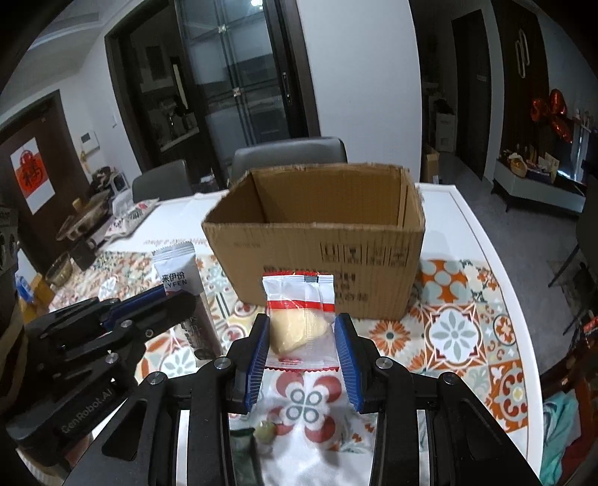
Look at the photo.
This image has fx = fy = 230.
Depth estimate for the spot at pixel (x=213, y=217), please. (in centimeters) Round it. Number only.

26

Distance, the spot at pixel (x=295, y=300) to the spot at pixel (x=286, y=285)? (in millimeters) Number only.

11

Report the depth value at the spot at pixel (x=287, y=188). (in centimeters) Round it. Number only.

34

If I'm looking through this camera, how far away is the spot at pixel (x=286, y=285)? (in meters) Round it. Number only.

0.13

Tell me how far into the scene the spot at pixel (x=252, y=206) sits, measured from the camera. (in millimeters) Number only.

350

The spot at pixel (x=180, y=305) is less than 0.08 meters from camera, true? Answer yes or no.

No

